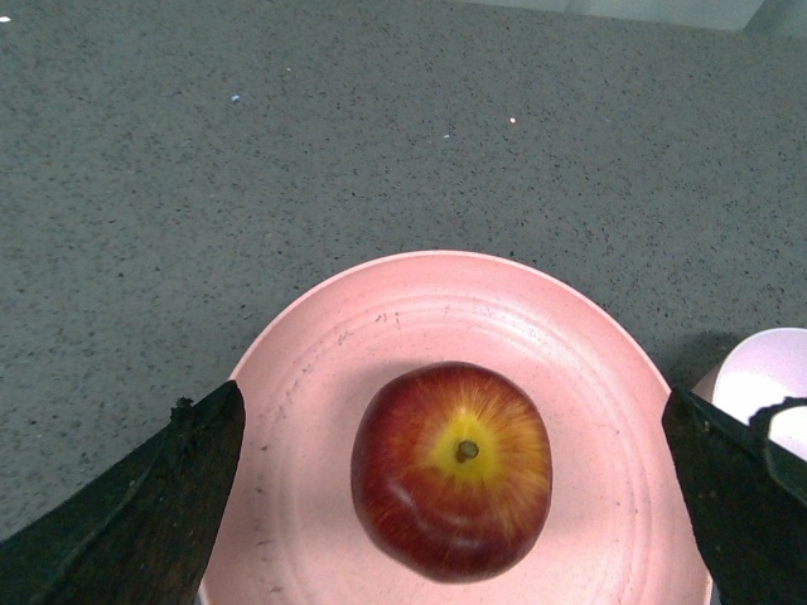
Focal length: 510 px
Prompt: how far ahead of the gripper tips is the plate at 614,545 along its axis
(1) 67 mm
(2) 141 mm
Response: (1)

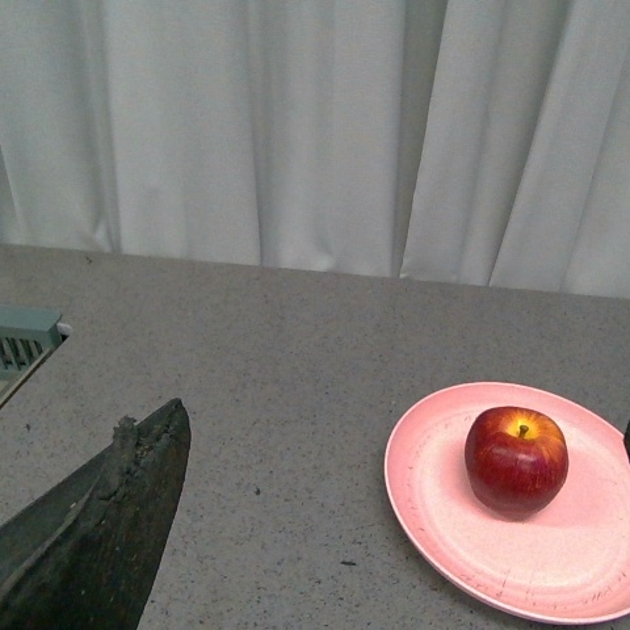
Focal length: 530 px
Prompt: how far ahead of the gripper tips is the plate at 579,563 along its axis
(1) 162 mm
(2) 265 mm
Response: (1)

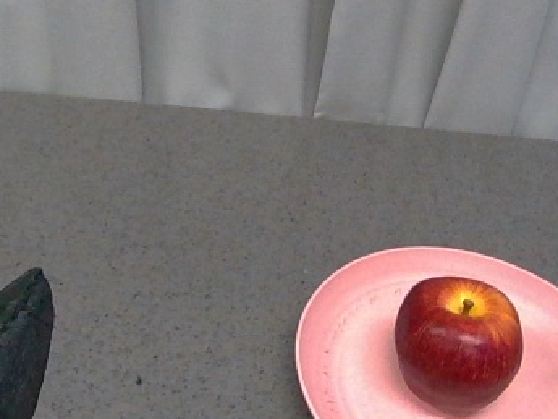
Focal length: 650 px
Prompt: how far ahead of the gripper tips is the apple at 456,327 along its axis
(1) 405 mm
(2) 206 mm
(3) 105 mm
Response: (2)

